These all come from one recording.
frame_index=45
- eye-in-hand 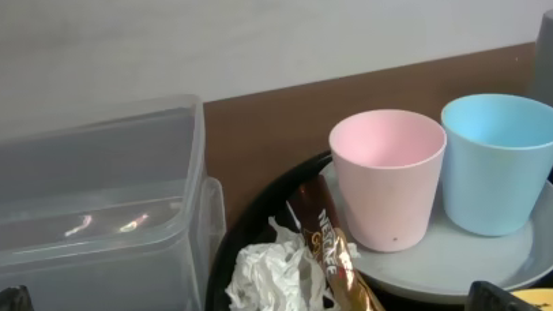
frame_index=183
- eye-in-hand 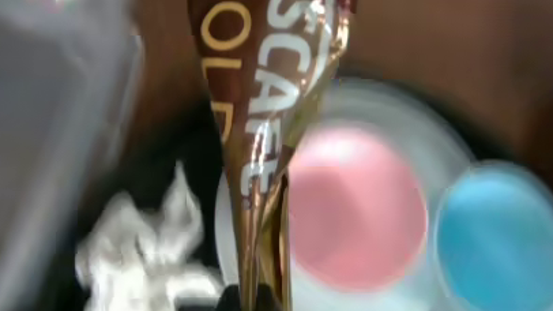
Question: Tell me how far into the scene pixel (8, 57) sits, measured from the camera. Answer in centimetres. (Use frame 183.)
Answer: 26.8 cm

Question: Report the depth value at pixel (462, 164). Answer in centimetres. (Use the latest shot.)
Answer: 31.1 cm

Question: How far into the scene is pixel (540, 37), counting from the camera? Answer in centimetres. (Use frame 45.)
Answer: 46.1 cm

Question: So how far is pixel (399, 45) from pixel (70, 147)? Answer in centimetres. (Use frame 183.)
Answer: 25.5 cm

